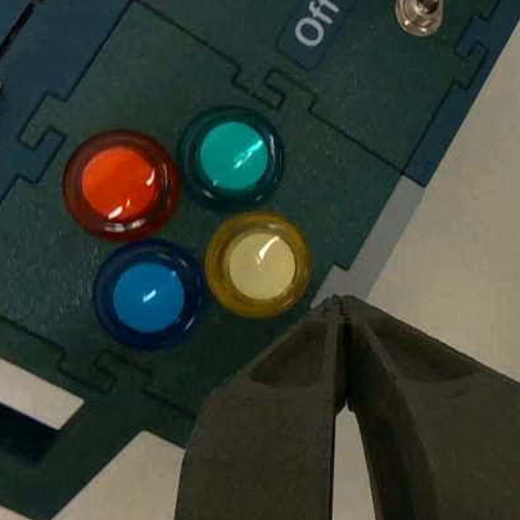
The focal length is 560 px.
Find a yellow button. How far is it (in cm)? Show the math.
Pixel: (262, 266)
Endpoints: (252, 211), (262, 317)
Size in the image = √((262 - 252)² + (317 - 211)²) = 106 px
True size ≈ 3.2 cm
Depth = focal length · true size / size in the image = 560 · 3.2 / 106 = 16.9 cm
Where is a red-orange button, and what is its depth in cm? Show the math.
Pixel: (122, 184)
Endpoints: (62, 185), (180, 185)
Size in the image = 180 - 62 = 118 px
True size ≈ 3.3 cm
Depth = focal length · true size / size in the image = 560 · 3.3 / 118 = 15.7 cm
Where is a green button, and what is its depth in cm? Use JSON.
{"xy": [233, 157], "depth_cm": 16.3}
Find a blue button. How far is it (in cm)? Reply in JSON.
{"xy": [148, 294], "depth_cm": 15.9}
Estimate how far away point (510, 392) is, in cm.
8.3
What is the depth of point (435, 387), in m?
0.085
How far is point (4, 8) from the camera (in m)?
0.157
